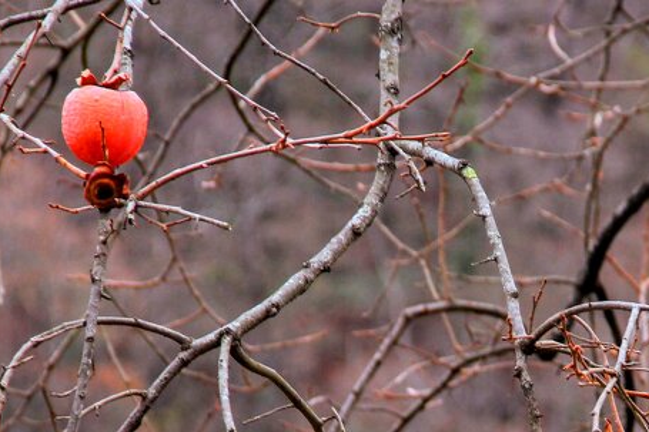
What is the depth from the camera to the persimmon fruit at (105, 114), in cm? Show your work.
Edge pixels: (115, 75), (115, 169)
Actual span across the line of sight ≈ 6.8 cm
Span in the image = 169 - 75 = 94 px
Focal length ≈ 6250 px
Distance from the camera = focal length · actual span / span in the image = 6250 · 6.8 / 94 = 452.1 cm
